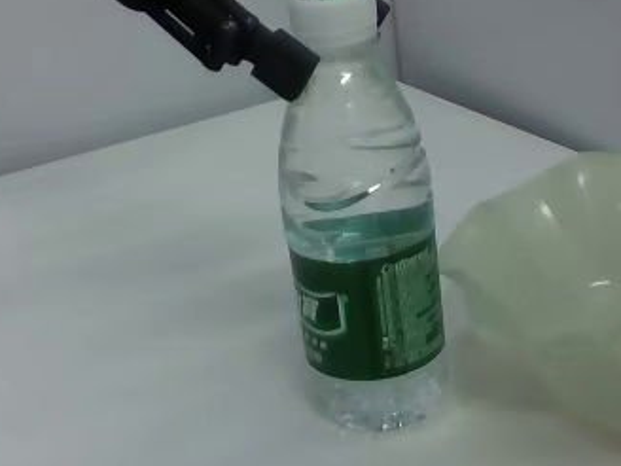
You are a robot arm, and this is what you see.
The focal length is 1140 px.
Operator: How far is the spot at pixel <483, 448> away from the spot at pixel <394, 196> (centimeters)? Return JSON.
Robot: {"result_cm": 11.0}
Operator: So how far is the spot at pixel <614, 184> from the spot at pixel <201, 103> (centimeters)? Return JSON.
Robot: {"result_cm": 43.5}
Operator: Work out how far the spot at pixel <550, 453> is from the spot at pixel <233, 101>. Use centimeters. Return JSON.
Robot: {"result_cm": 53.5}
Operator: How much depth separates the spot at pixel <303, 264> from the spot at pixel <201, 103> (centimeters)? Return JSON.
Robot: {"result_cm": 46.1}
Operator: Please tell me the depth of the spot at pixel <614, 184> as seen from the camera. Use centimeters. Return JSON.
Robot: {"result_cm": 55.5}
